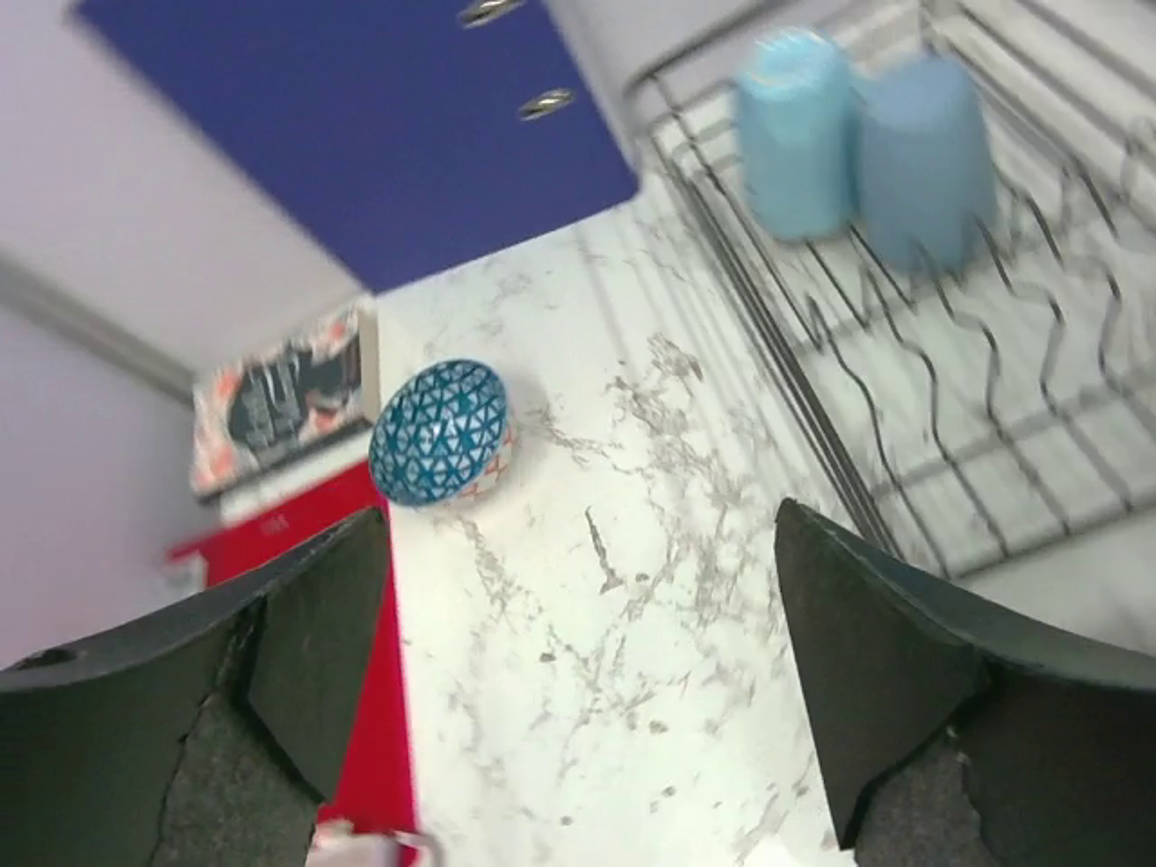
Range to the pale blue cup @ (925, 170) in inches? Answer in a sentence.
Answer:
The depth is 14.9 in.
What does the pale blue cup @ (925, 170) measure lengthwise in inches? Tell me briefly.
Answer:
4.5 in, roughly.
